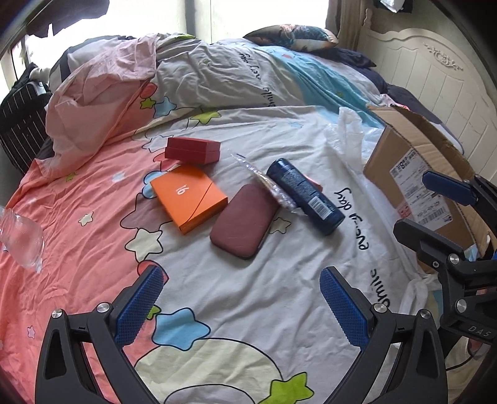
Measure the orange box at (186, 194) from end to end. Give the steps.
Actual span ≈ 7.6 cm
Edge pixels: (165, 209), (211, 179)
Span in the image = √((211 − 165)² + (209 − 179)²) = 55 px
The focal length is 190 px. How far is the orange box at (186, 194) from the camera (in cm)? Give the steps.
Distance = focal length × actual span / span in the image = 190 × 7.6 / 55 = 26.3 cm
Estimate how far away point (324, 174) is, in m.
0.313
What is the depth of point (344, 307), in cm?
7.4
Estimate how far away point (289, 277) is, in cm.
21.3
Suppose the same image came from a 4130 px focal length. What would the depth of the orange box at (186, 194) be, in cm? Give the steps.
Distance = focal length × actual span / span in the image = 4130 × 7.6 / 55 = 570.7 cm
